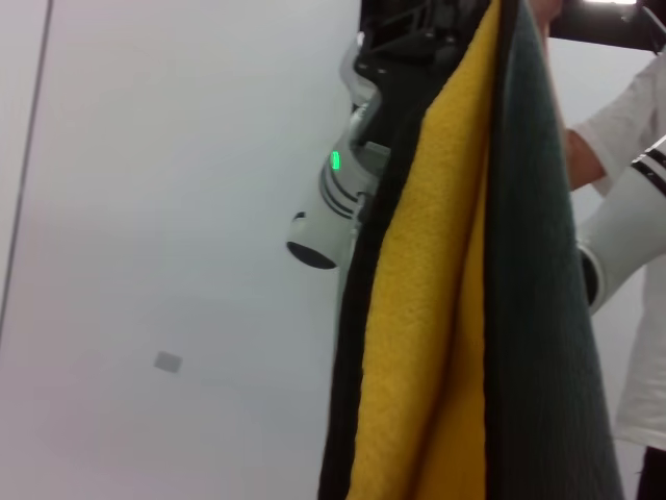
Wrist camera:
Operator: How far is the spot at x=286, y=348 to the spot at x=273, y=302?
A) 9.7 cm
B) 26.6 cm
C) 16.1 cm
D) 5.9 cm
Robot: D)
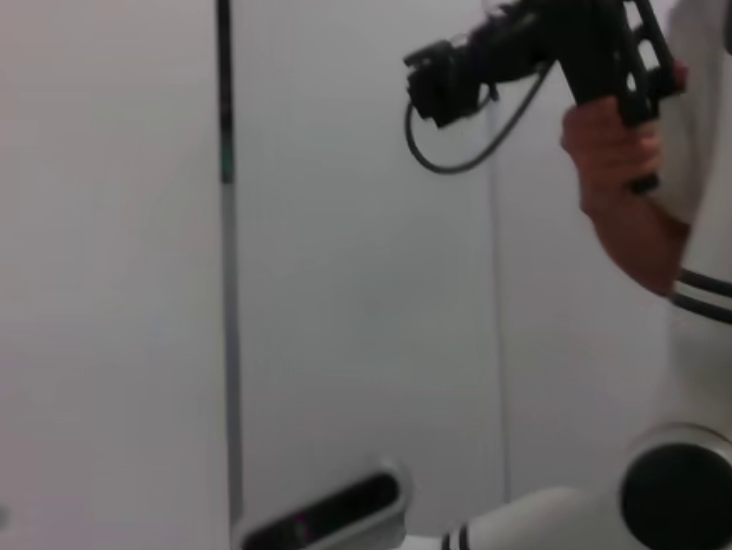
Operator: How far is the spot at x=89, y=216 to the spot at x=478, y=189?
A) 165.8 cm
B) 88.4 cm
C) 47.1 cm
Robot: C)
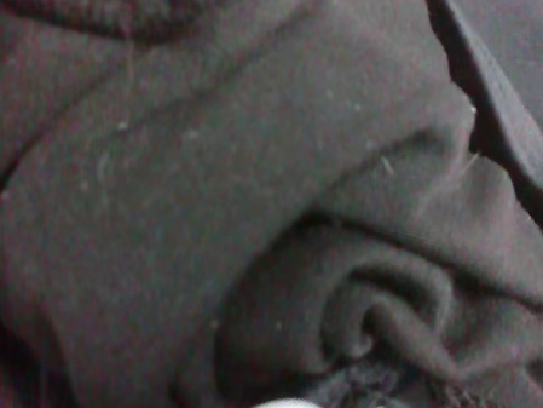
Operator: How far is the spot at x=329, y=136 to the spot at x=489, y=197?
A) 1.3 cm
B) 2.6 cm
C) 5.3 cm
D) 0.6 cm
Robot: B)
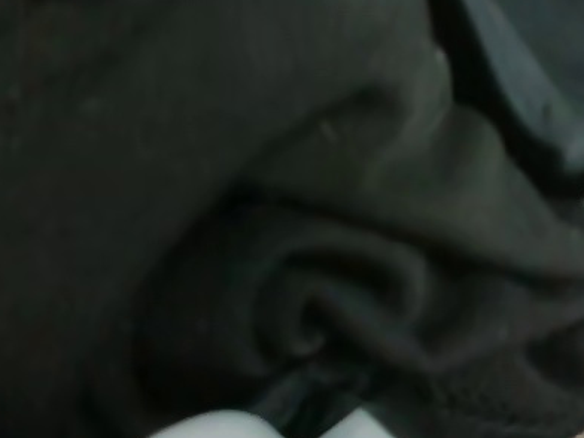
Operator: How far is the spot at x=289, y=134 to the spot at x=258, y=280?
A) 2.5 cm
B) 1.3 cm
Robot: B)
